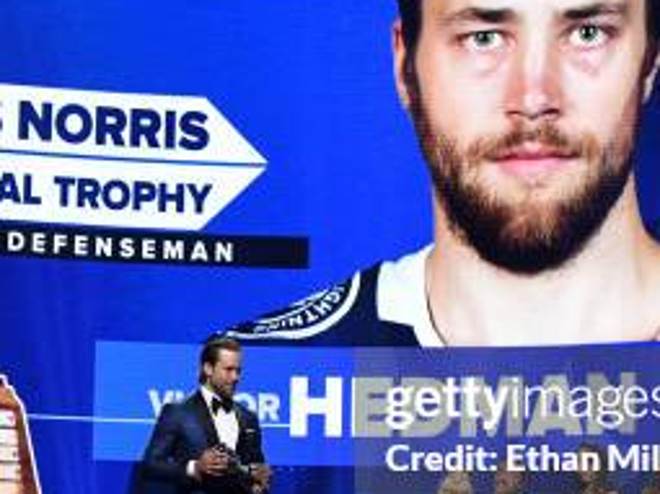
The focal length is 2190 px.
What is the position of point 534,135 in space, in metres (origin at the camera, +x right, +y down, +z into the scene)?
(1.06, -0.58, 11.50)

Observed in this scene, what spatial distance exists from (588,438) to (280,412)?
5.21 ft

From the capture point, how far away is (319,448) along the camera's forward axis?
37.3 ft

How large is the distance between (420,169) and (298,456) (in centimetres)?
165

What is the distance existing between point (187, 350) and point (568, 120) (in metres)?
2.31

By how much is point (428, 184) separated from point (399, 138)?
11.6 inches

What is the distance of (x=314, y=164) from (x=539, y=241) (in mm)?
1256

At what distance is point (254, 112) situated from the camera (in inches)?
460

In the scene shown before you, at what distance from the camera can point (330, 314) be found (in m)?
11.5

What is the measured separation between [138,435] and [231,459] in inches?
102

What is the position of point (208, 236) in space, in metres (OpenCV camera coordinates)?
(-0.64, -0.05, 11.55)

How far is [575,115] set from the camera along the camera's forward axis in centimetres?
1143

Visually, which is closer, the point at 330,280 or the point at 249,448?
the point at 249,448

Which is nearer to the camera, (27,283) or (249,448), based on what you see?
(249,448)

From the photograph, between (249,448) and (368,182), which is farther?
(368,182)

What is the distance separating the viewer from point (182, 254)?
1152 cm

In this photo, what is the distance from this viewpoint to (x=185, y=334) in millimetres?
11460

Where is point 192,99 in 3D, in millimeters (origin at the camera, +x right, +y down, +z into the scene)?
(-731, -787, 11650)

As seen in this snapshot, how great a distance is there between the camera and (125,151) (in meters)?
11.5

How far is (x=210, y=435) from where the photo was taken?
896 centimetres

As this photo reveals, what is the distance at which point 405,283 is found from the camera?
11.5 meters
